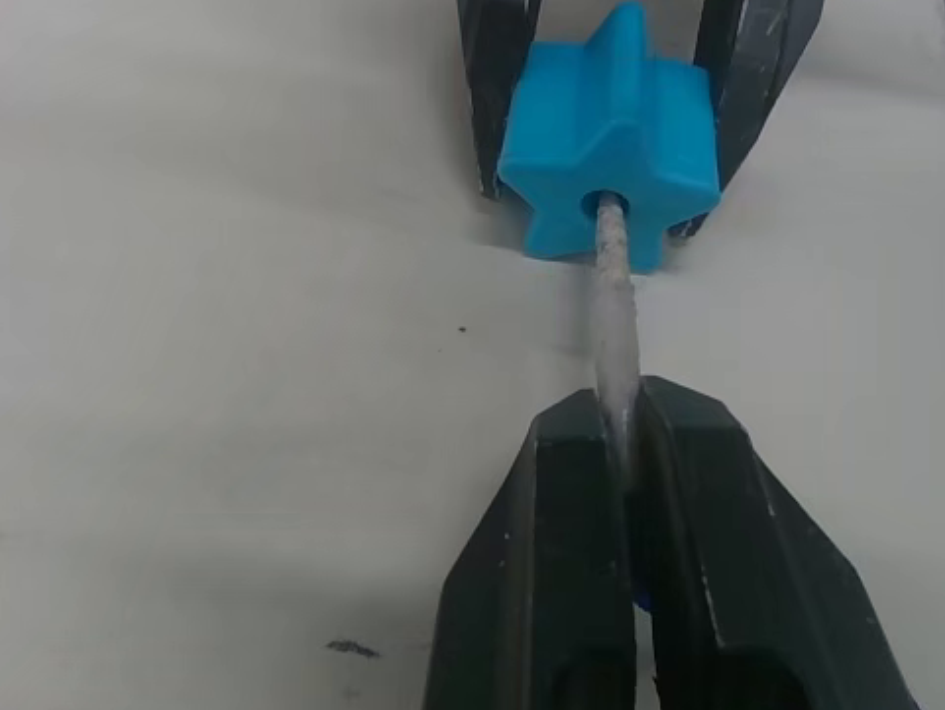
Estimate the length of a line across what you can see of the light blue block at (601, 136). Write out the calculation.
Physical size ≈ 3.2 cm
Edge pixels: (505, 136), (714, 136)
Apparent size = 714 - 505 = 209 px
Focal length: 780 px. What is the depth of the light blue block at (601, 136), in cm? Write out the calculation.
Depth = focal length × physical size / apparent size = 780 × 3.2 / 209 = 11.9 cm
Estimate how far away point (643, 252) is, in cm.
13.0
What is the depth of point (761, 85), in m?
0.12
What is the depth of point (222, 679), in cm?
9.3
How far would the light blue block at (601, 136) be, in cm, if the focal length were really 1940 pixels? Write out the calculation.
Depth = focal length × physical size / apparent size = 1940 × 3.2 / 209 = 29.7 cm
